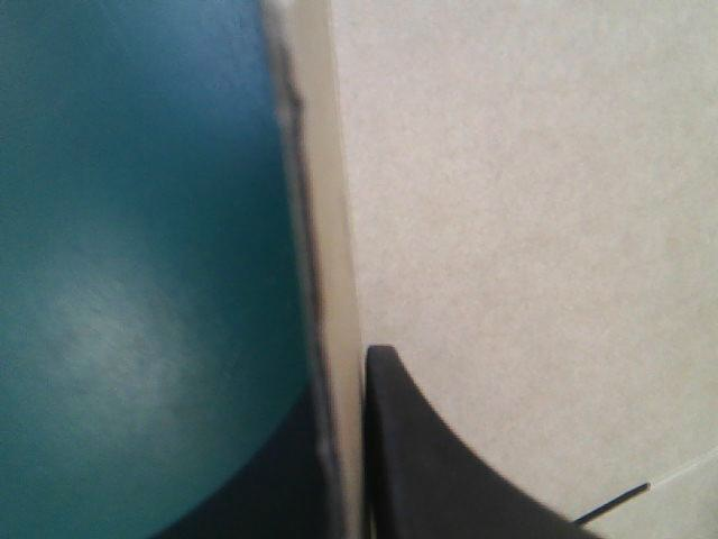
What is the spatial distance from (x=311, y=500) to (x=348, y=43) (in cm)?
16.8

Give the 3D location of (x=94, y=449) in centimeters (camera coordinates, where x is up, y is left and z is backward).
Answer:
(-8.2, 10.3, -22.2)

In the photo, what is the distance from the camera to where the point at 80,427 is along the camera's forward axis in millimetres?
219

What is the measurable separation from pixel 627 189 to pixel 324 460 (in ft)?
0.62

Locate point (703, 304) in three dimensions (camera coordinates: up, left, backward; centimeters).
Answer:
(-2.6, -14.5, -23.3)

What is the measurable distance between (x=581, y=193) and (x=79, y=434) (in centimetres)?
21.9

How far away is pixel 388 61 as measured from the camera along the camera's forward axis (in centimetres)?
20.2

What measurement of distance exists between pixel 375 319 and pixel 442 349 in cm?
3.1

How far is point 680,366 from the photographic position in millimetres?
236

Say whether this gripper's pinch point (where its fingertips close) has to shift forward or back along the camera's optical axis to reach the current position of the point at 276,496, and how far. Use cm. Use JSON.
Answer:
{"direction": "back", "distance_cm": 5.3}

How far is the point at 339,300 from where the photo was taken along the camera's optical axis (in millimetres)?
219

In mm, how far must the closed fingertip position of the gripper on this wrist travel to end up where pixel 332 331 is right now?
102

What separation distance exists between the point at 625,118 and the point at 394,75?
0.09m

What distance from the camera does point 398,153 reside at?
0.21m

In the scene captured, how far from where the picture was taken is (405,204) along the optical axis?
0.700ft

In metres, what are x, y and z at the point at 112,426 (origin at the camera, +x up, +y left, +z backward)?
(-0.072, 0.095, -0.220)

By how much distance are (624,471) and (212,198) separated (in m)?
0.21

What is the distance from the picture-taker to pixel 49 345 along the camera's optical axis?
0.21 meters

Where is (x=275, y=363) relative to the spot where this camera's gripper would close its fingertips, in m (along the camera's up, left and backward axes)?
(-0.017, 0.033, -0.101)

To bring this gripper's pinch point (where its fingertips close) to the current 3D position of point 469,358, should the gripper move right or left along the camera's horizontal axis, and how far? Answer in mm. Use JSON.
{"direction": "right", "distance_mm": 45}

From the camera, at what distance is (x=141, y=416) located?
0.22 meters

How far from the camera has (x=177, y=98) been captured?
196 mm
